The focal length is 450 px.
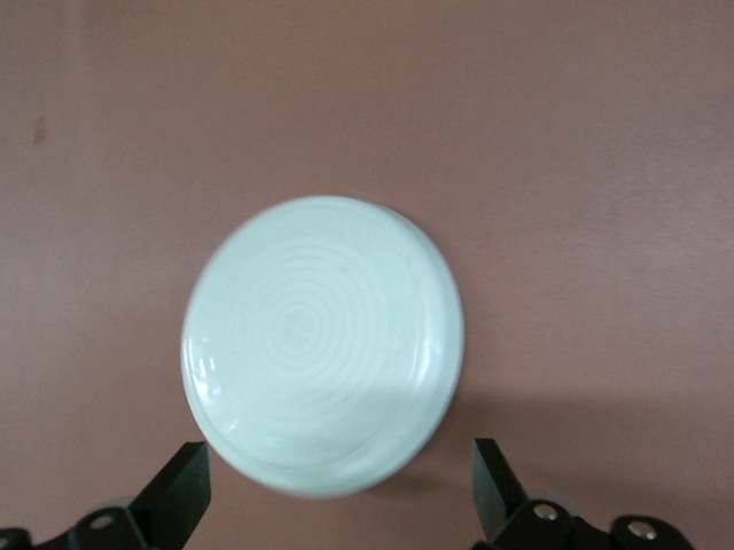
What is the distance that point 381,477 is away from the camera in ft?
0.774

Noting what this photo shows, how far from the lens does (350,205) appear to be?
26.4 centimetres

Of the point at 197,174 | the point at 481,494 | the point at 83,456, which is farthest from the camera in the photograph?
the point at 83,456

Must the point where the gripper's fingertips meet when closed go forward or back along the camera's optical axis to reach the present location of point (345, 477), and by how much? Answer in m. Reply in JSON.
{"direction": "forward", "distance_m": 0.073}

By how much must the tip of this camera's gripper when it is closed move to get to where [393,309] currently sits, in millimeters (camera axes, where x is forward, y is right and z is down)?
(78, 23, -46)

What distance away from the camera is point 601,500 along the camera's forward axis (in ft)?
0.692

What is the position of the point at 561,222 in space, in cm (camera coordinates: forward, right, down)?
(22.8, 9.8, -2.9)

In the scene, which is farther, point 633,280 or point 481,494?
point 633,280

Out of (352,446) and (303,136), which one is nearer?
(352,446)

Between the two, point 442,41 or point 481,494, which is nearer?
point 481,494

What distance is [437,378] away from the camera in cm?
23.4

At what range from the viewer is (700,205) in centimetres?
20.1

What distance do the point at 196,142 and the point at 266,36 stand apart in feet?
0.329

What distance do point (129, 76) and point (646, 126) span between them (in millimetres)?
427

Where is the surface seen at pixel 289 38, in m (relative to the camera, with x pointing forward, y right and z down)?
(0.322, -0.059, -0.176)

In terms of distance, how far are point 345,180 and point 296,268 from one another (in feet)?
0.220

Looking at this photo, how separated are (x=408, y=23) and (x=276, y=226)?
0.497ft

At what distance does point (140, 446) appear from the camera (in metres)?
0.371

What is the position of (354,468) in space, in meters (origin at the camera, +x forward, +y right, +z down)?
(0.236, -0.008, 0.100)

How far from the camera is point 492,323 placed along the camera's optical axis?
23.9 centimetres

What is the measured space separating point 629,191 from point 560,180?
3.2 centimetres

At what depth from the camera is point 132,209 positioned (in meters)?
0.396

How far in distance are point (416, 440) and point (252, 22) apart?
0.324m

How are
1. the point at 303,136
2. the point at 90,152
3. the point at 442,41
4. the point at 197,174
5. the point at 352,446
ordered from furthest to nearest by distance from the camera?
the point at 90,152 > the point at 197,174 > the point at 303,136 > the point at 442,41 > the point at 352,446

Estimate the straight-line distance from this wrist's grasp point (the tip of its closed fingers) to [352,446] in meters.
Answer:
0.082

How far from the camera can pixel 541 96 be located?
236mm

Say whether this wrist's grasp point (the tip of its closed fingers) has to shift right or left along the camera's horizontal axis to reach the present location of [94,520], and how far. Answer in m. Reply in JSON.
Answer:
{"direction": "left", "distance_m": 0.054}
